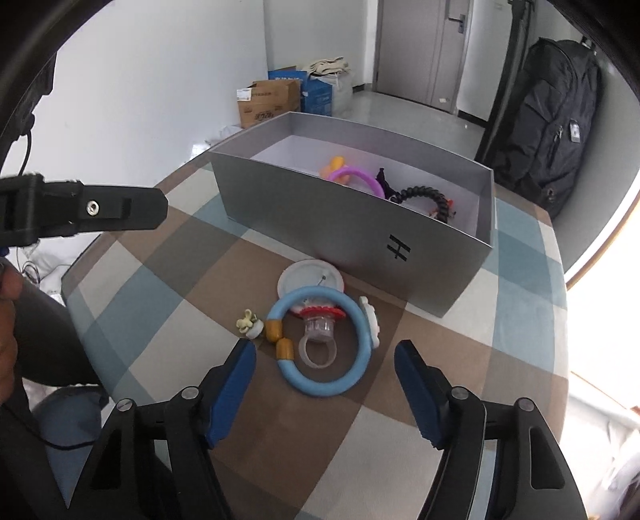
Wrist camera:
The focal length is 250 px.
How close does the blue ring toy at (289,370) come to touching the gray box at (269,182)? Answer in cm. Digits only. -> 2.0
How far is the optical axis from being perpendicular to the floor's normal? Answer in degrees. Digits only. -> 50
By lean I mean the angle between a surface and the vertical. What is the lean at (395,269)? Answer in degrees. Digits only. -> 1
